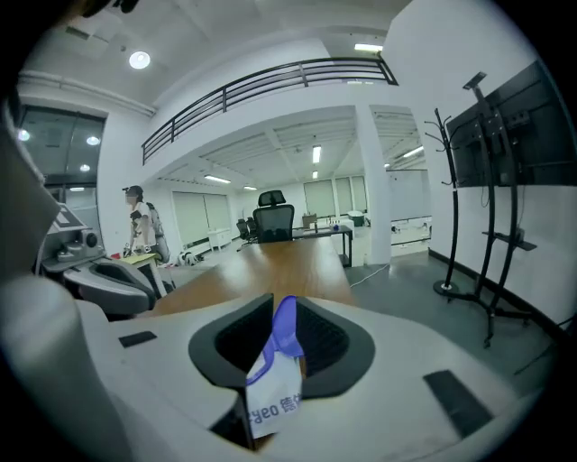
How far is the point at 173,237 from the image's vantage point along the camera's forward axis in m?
3.74

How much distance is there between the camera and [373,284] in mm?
1321

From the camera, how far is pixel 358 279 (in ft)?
4.94

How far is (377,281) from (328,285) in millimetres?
1453

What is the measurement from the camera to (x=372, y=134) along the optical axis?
145.2cm

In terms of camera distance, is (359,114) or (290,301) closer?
(290,301)

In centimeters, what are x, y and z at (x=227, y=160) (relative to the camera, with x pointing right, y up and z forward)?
(-158.4, 189.1, 332.1)

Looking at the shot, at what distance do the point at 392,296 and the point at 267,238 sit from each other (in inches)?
60.04

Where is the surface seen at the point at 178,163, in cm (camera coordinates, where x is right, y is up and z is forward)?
(-230.7, 140.8, 230.2)

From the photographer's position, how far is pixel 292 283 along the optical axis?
1.322 ft

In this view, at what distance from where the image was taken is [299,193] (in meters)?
5.52

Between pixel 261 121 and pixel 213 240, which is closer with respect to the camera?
pixel 261 121

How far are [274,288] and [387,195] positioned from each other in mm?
1932

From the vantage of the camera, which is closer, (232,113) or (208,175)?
(232,113)

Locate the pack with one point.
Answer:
(276,397)

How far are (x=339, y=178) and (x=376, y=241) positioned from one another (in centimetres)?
421.3

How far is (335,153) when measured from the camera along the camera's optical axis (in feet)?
12.21

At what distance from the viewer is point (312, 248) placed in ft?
2.32
